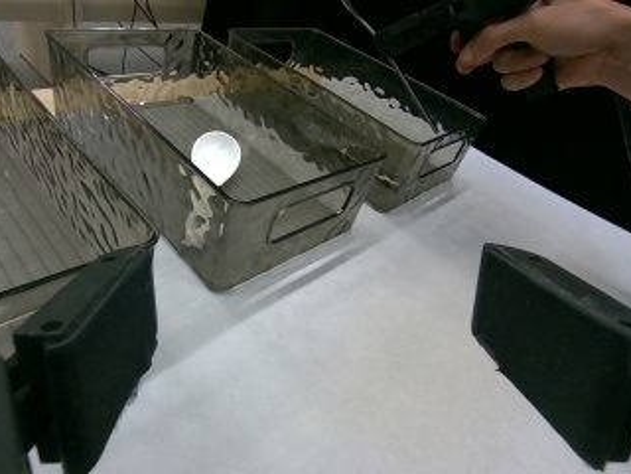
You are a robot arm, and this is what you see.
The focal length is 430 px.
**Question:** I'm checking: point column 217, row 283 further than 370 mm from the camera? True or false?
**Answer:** False.

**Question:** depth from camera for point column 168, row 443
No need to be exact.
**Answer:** 201 mm from the camera.

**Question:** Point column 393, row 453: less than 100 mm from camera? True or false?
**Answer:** False.

